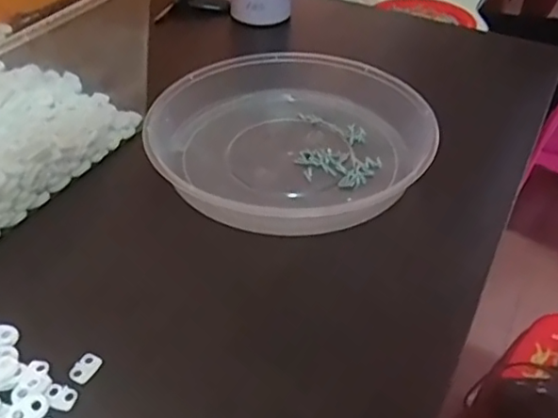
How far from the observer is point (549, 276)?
1.457m

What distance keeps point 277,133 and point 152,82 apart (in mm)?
233

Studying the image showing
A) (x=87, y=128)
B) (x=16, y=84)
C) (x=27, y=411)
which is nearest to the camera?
(x=27, y=411)

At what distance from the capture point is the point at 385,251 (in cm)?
42.1

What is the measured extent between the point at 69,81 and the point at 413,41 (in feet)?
1.395

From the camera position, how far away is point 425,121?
1.661 ft

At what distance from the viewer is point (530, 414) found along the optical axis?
63.6cm

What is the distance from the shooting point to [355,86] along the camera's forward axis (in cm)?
57.2

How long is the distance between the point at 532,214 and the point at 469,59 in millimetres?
960

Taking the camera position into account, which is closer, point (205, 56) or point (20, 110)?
point (20, 110)

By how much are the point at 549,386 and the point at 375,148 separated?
371mm

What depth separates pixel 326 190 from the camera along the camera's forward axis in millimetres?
486

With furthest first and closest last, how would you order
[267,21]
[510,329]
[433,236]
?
[510,329]
[267,21]
[433,236]

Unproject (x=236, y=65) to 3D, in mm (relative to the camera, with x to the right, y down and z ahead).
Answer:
(-42, -142, 588)

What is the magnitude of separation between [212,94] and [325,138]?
0.419 ft

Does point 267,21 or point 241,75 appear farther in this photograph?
point 267,21

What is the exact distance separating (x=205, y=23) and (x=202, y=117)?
0.243 m

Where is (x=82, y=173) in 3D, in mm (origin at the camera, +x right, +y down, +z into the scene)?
(-163, -29, 493)

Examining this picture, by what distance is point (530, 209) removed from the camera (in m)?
1.571

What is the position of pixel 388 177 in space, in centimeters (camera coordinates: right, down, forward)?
(9.0, -2.6, 48.6)

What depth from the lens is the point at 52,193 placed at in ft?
1.555

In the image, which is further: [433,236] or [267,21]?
[267,21]

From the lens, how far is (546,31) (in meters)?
1.247
